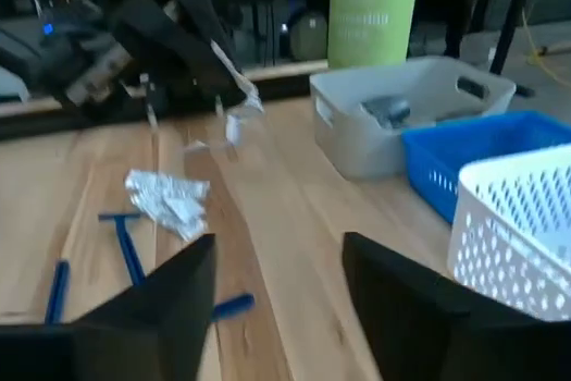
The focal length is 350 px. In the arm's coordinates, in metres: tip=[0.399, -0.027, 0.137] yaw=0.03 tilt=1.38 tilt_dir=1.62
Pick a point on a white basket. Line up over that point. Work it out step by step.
White basket: at (521, 240)
Where the gripper would land: below the picture
Gap right in the picture ~ 0.130 m
Gap up in the picture ~ 0.062 m
Picture right, in the arm's axes = (cos(yaw), sin(yaw)) = (cos(0.03), sin(0.03)) = (1.000, 0.030)
Picture up, in the arm's axes = (-sin(yaw), cos(yaw)) = (-0.030, 1.000)
Move = gap right * picture right + gap up * picture up = 0.130 * (1.000, 0.030) + 0.062 * (-0.030, 1.000) = (0.128, 0.066) m
Target = tip + move = (0.399, -0.027) + (0.128, 0.066) = (0.527, 0.039) m
Distance to move = sqrt(0.128**2 + 0.066**2) = 0.144 m
Lined up already (within 0.02 m)? 0.144 >= 0.02, so no
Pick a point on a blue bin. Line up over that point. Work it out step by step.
Blue bin: at (444, 147)
Where the gripper would land: below the picture
Gap right in the picture ~ 0.181 m
Gap up in the picture ~ 0.249 m
Picture right, in the arm's axes = (cos(yaw), sin(yaw)) = (cos(0.03), sin(0.03)) = (1.000, 0.030)
Picture up, in the arm's axes = (-sin(yaw), cos(yaw)) = (-0.030, 1.000)
Move = gap right * picture right + gap up * picture up = 0.181 * (1.000, 0.030) + 0.249 * (-0.030, 1.000) = (0.174, 0.254) m
Target = tip + move = (0.399, -0.027) + (0.174, 0.254) = (0.573, 0.227) m
Distance to move = sqrt(0.174**2 + 0.254**2) = 0.308 m
Lined up already (within 0.02 m)? 0.308 >= 0.02, so no
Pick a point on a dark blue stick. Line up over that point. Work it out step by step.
Dark blue stick: at (57, 295)
Where the gripper would land: below the picture
Gap right in the picture ~ -0.178 m
Gap up in the picture ~ 0.105 m
Picture right, in the arm's axes = (cos(yaw), sin(yaw)) = (cos(0.03), sin(0.03)) = (1.000, 0.030)
Picture up, in the arm's axes = (-sin(yaw), cos(yaw)) = (-0.030, 1.000)
Move = gap right * picture right + gap up * picture up = -0.178 * (1.000, 0.030) + 0.105 * (-0.030, 1.000) = (-0.181, 0.100) m
Target = tip + move = (0.399, -0.027) + (-0.181, 0.100) = (0.218, 0.073) m
Distance to move = sqrt((-0.181)**2 + 0.100**2) = 0.207 m
Lined up already (within 0.02 m)? 0.207 >= 0.02, so no
